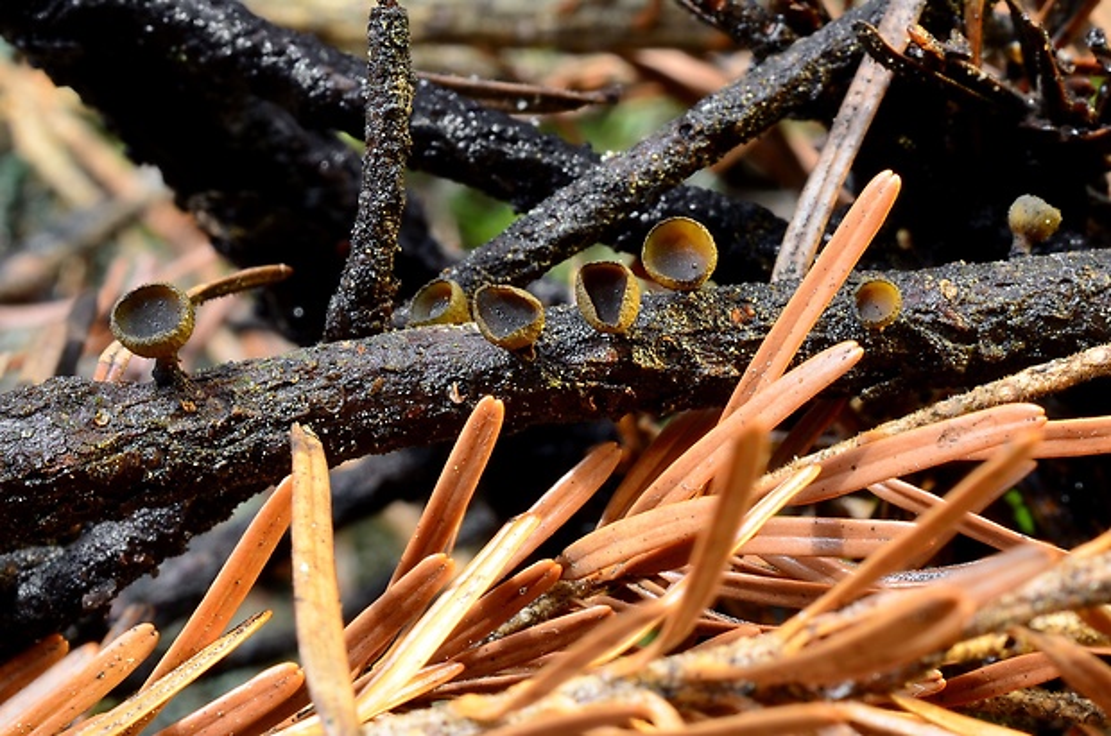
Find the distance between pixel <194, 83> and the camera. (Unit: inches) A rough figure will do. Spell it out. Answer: Three inches
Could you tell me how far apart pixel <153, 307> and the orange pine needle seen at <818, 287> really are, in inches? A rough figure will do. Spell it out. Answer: One inch
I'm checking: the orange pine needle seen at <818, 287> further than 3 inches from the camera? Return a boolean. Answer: False
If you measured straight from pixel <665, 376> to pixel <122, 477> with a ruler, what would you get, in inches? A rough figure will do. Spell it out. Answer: One inch
